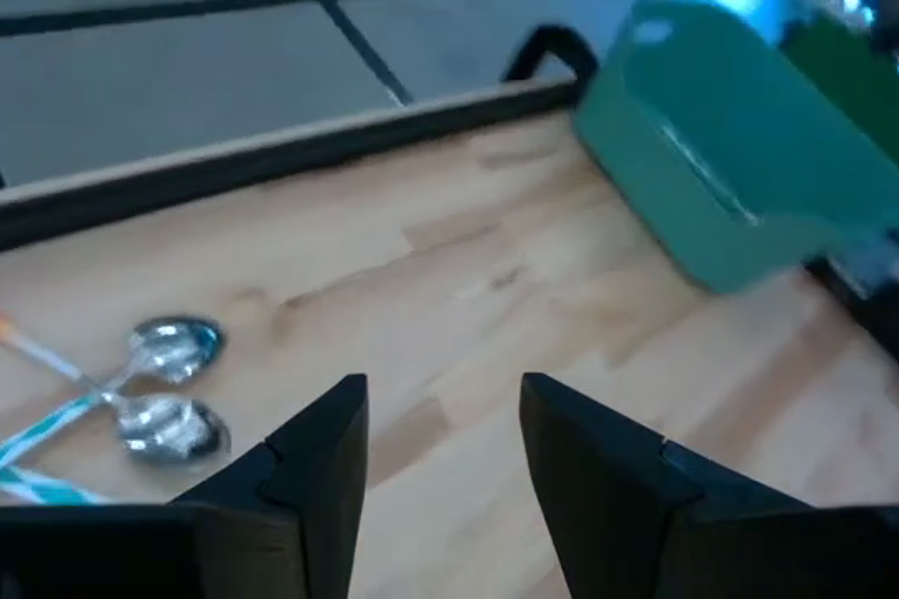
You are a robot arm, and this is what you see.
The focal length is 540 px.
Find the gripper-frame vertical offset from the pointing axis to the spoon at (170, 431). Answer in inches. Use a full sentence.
The gripper's vertical error to the spoon at (170, 431), expressed in its own frame, is 3.8 in down.
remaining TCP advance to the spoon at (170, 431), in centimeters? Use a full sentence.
The forward distance from the fingertips along the tool axis to the spoon at (170, 431) is 13.5 cm.
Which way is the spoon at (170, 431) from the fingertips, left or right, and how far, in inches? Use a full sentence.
The off-center distance of the spoon at (170, 431) from the gripper centerline is 4.9 in to the left.
